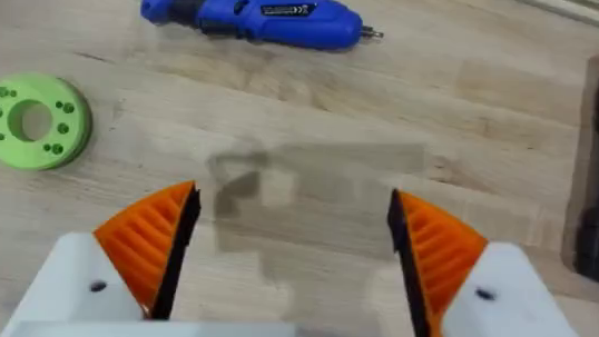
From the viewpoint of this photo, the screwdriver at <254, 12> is 15 in away.
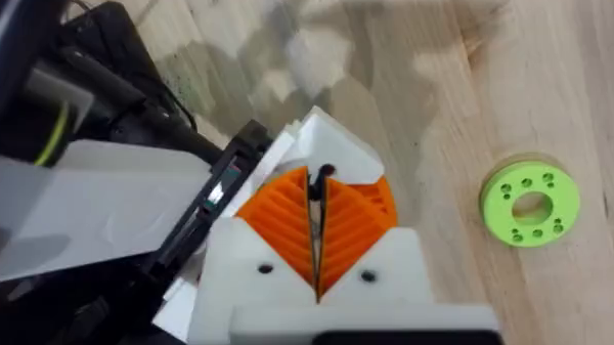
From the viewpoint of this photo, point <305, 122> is 8 in away.
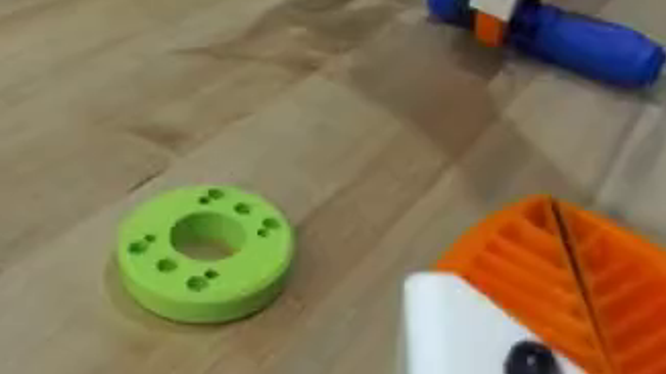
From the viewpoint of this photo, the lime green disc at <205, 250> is 16 in away.
